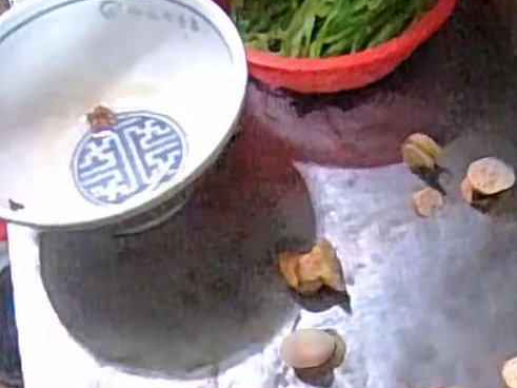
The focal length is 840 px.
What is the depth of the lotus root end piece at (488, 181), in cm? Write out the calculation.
Endpoints: (461, 181), (516, 181)
True span: about 3.7 cm
Span in the image = 516 - 461 = 55 px
Depth = focal length * true span / span in the image = 840 * 3.7 / 55 = 56.5 cm
